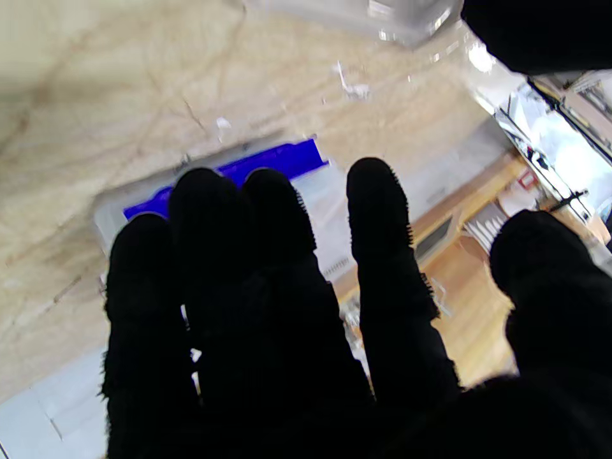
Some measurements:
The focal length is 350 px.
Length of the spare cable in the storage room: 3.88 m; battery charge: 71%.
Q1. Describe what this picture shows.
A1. The black fingers of a robotic hand or gripper reach over a beige marbled surface towards a clear or whitish item with a blue strip, with a cluttered room in the background.

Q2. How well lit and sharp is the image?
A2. It is bright and a bit soft, with blown-out highlights and the fingers almost in silhouette.

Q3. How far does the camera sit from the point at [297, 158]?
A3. The distance between the camera and the point at [297, 158] comes out to 286 millimeters.

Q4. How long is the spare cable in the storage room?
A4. 3.88 m

